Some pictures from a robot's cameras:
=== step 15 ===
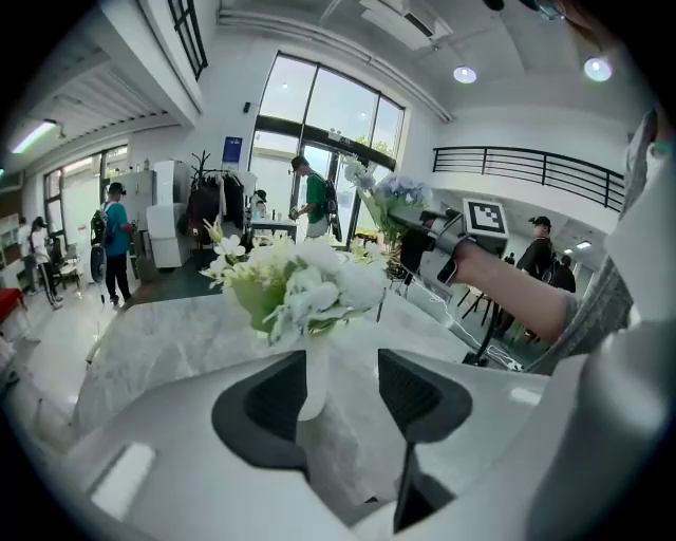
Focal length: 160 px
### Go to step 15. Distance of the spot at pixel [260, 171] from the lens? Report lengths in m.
2.61

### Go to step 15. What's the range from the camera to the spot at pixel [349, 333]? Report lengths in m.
0.48

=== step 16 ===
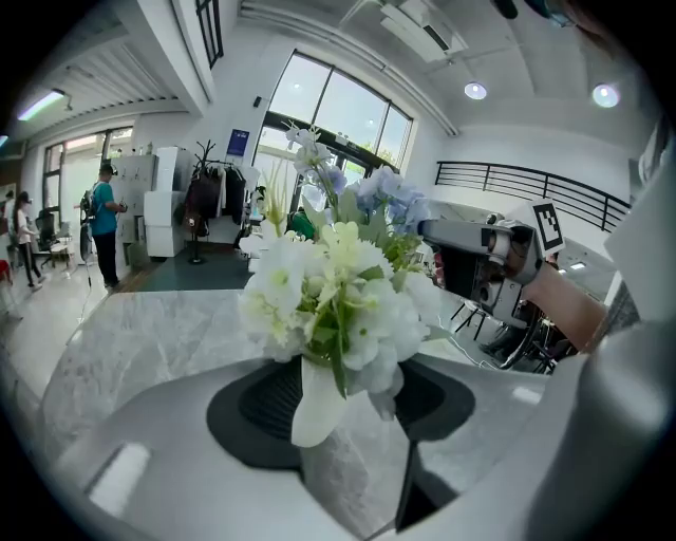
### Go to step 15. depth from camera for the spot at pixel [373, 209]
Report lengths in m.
0.27

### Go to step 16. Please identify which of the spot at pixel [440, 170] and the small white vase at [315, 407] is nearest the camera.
small white vase at [315, 407]

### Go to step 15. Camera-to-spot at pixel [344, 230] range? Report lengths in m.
3.94

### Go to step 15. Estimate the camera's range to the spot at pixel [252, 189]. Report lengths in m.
2.34

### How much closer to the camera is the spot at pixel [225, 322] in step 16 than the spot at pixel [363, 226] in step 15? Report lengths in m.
3.70

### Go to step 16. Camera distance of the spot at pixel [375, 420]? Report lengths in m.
0.24

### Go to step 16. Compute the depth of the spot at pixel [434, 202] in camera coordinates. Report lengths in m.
4.43

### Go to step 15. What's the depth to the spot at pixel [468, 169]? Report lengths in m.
3.04

